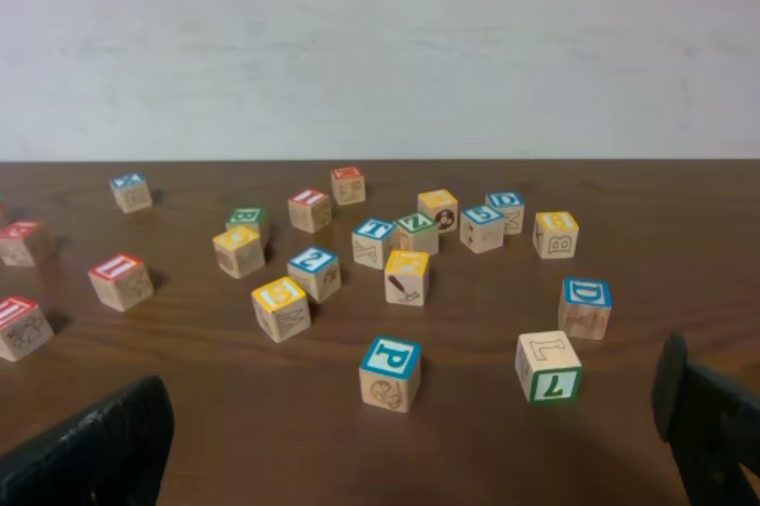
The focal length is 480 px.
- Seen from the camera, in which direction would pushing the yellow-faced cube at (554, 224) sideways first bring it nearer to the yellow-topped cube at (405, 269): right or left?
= left
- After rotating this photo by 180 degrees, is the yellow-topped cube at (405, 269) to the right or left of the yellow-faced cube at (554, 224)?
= right
